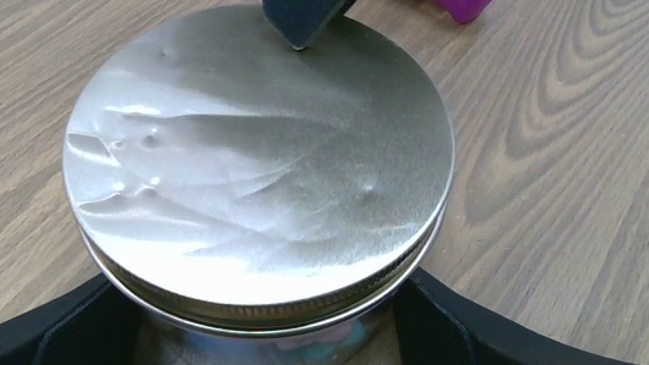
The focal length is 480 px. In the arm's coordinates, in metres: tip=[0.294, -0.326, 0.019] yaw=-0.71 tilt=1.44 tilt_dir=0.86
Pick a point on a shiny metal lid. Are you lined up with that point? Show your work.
Shiny metal lid: pixel (254, 180)
Spot straight below the gripper: (268, 267)
Error right in the picture ≈ -0.001 m
Error up in the picture ≈ -0.011 m (measured in the arm's xy plane; from this camera angle, the point appears above the landing spot)
Picture right, in the arm's axes = (cos(yaw), sin(yaw)) = (cos(-0.71), sin(-0.71)) = (0.758, -0.652)
Picture up, in the arm's axes = (-sin(yaw), cos(yaw)) = (0.652, 0.758)
Move = error right · picture right + error up · picture up = -0.001 · (0.758, -0.652) + (-0.011) · (0.652, 0.758) = (-0.008, -0.008) m
Goal = tip + move = (0.294, -0.326) + (-0.008, -0.008) = (0.286, -0.334) m
Distance to move = √((-0.008)² + (-0.008)²) = 0.011 m
Lined up (within 0.02 m)? 0.011 < 0.02, so yes
